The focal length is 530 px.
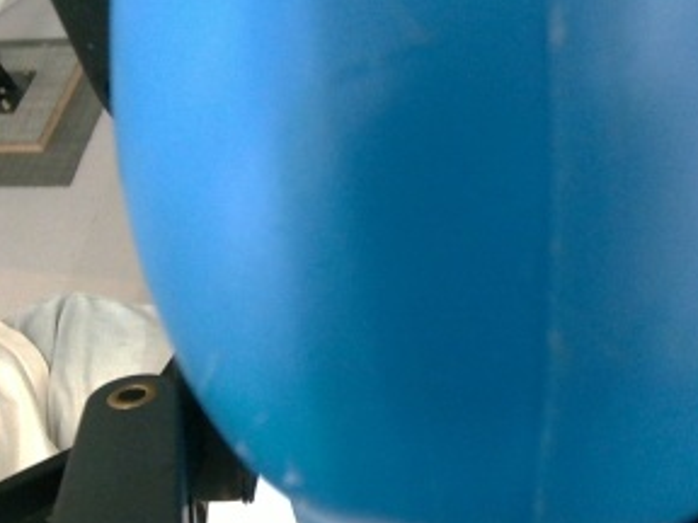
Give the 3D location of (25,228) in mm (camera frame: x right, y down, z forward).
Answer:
(-700, -71, 1145)

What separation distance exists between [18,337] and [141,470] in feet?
1.419

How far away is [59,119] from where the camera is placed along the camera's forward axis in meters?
1.322

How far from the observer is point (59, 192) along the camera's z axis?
1.196 meters

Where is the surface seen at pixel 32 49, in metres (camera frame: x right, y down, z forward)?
(-0.859, -0.576, 1.442)

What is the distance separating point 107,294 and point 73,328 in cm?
63.2

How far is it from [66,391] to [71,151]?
1031mm

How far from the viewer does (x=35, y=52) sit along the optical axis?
4.715ft

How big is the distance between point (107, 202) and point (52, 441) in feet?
2.878

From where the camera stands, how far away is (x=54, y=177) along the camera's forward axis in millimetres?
1218

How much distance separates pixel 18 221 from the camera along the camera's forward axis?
1.158 metres

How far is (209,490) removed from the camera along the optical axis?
0.240ft

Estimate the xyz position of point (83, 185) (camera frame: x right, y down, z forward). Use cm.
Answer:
(-60.2, -17.3, 120.2)

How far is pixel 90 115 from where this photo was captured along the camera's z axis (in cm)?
133.4

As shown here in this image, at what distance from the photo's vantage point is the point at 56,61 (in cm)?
140.9

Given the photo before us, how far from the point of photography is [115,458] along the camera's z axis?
0.065 meters

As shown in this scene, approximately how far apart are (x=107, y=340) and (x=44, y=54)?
51.96 inches
